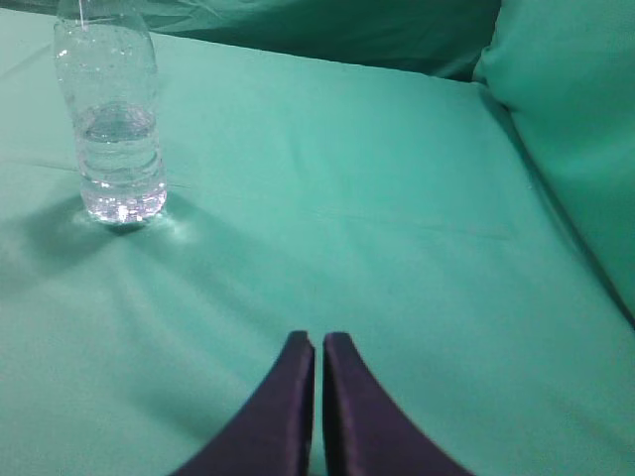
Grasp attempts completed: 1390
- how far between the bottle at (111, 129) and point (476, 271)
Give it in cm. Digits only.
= 27.4
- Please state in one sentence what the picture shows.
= The picture shows a clear bottle partly filled with liquid standing on a green surface, with dark gripper fingers visible at the bottom edge.
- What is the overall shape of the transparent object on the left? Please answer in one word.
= Cylindrical
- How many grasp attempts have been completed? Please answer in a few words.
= 1390 grasp attempts
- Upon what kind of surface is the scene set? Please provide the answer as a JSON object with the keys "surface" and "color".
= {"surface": "cloth-covered flat surface", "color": "green"}
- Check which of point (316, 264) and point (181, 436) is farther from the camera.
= point (316, 264)
